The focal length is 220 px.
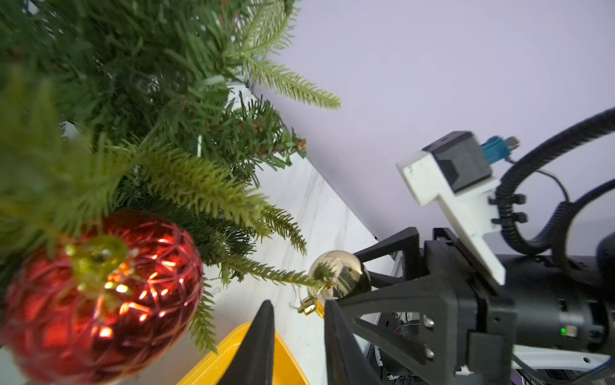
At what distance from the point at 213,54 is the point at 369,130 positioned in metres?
0.56

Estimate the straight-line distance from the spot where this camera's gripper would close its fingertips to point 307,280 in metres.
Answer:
0.06

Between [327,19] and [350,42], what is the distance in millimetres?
83

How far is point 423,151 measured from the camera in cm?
14.8

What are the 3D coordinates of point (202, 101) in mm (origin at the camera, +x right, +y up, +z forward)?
(-46, 38, 99)

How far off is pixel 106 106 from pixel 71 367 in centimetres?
8.6

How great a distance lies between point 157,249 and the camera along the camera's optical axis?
0.07 meters

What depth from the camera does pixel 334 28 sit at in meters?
0.55

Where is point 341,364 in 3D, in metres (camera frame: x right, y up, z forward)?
(0.011, -0.048, 0.063)

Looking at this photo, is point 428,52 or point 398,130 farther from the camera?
point 398,130

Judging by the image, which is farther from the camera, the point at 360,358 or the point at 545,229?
the point at 545,229

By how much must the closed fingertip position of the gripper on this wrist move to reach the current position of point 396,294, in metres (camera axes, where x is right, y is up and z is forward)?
(0.064, -0.018, 0.054)

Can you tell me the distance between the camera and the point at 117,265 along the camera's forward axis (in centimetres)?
6.6

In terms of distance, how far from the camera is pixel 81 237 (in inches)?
2.63

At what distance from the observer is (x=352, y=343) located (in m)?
0.07

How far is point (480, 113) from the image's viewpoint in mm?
450

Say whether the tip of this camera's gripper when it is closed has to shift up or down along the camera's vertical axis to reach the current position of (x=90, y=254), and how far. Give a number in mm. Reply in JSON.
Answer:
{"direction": "up", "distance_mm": 32}

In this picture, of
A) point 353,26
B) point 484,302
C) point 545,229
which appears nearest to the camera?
point 484,302

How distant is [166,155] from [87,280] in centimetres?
4.7

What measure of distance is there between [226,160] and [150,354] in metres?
0.08

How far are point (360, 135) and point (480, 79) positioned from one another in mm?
273

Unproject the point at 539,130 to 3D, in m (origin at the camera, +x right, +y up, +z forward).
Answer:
(0.453, 0.106, 0.412)

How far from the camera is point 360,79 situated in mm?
559

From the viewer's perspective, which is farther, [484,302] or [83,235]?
[484,302]

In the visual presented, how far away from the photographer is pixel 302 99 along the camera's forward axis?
0.17 meters

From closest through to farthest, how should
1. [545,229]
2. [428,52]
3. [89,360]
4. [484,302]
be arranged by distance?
[89,360] < [484,302] < [545,229] < [428,52]

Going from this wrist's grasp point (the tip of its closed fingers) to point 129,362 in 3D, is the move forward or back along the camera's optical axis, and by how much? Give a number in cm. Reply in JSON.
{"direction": "back", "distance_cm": 2.8}
